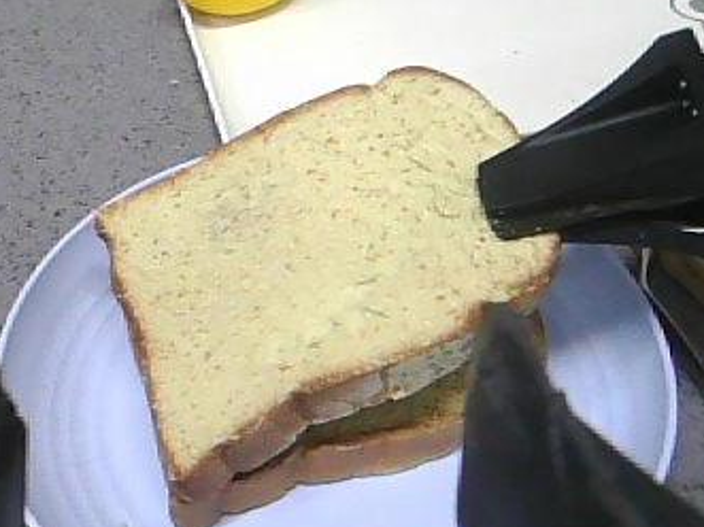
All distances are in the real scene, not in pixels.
If I drew a straight line from the point at <485, 275> to the point at <688, 105>, how long would it be? Tell me briefly. Answer: Approximately 7.5 centimetres.
What's the distance to the point at <675, 307> from the camera position? Tell me briefly. Answer: About 40.2 centimetres from the camera.
Looking at this photo, what's the depth of the point at <688, 105>? Tell me briefly. Answer: 30.4 centimetres from the camera.
Compute the norm of the vector from the point at <158, 183> to the point at <443, 132>. Tell me briefly. Answer: Best guess: 10.0 centimetres.
